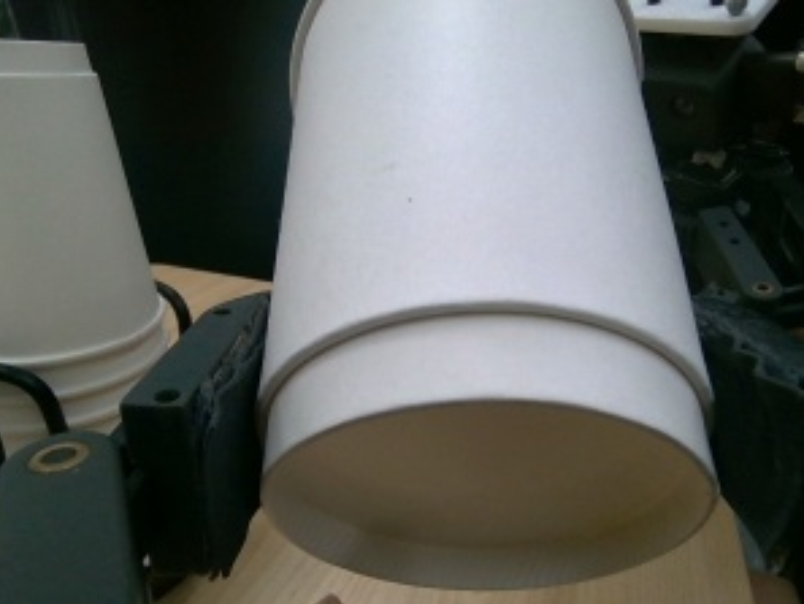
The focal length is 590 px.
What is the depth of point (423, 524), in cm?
9.6
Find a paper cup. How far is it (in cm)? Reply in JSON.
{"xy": [483, 396], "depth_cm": 6.1}
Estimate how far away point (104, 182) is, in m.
0.22
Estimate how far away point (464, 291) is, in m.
0.07
